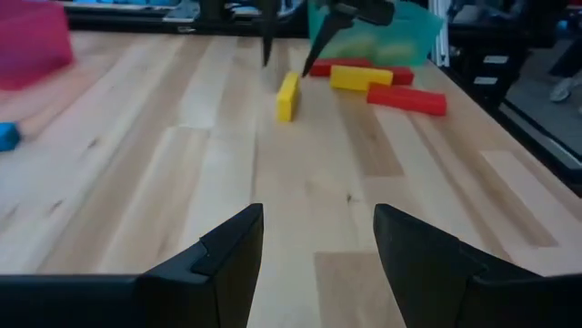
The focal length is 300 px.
Which horizontal direction in the frame leads the blue block at (11, 137) to the yellow block at (350, 77)? Answer: right
In terms of the image's left and right, which way does the yellow block at (350, 77) go to reach the red bin at (35, 41)? Answer: left
Would a person carrying the blue block at (11, 137) over to the red block at (398, 97) have to move it toward the right or the left side of the photo? Answer: right
Versus the blue block at (11, 137), is the yellow block at (350, 77) closer or farther in camera depth? Answer: farther
Picture-wise, does getting the blue block at (11, 137) to the yellow block at (350, 77) require moving it down or up? Answer: up
Relative to where the red bin at (35, 41) is in the frame, is the blue block at (11, 137) up or down? Answer: down
